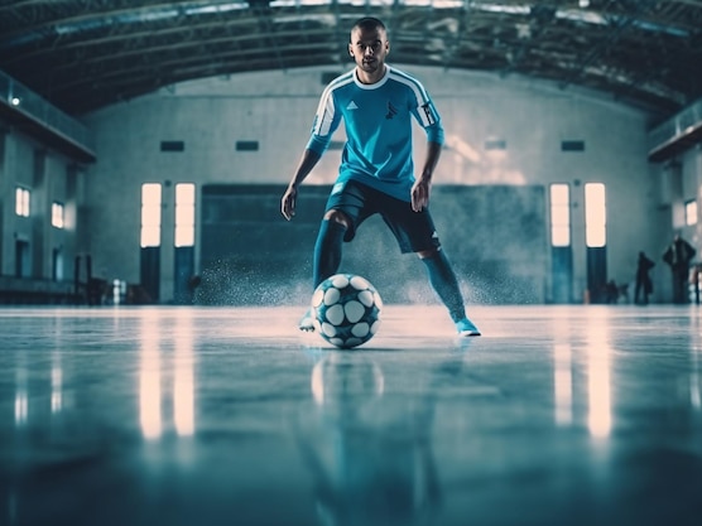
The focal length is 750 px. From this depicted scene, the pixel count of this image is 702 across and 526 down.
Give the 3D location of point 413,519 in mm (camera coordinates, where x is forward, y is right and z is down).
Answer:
(729, 61, 250)

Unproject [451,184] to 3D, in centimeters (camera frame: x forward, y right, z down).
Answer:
(3046, 409, -319)

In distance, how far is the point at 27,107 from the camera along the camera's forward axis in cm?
2497

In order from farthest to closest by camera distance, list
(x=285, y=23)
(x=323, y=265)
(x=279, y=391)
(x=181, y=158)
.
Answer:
1. (x=181, y=158)
2. (x=285, y=23)
3. (x=323, y=265)
4. (x=279, y=391)

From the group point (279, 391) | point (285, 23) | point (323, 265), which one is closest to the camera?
point (279, 391)

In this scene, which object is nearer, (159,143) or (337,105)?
(337,105)

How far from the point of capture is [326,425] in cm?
130

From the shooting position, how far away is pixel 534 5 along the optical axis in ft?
72.1

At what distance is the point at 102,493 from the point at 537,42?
2694cm

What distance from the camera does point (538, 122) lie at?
30.9 meters

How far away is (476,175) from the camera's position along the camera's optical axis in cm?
3053

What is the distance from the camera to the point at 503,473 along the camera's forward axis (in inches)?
35.5

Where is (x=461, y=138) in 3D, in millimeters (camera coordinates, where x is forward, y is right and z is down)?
(30718, 4540, -5134)

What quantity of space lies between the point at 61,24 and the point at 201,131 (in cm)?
872

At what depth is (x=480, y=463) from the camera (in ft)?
3.15

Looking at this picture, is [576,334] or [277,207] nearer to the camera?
[576,334]

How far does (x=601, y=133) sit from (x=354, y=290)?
2973 centimetres

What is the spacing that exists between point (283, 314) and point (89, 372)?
8530 millimetres

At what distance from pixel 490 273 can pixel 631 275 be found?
5900 mm

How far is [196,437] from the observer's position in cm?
118

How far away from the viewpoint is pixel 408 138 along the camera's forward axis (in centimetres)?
474

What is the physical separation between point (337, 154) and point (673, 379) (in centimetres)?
2845

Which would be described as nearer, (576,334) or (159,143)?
(576,334)
